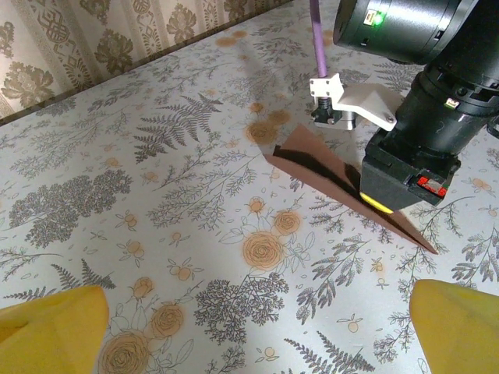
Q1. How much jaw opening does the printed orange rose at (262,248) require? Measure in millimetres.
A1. It measures about 39 millimetres.

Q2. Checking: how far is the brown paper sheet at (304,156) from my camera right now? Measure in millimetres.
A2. About 368 millimetres from the camera.

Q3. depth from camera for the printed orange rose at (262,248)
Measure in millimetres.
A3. Approximately 301 millimetres.

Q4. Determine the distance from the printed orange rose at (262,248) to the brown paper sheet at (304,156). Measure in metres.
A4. 0.131 metres or so.

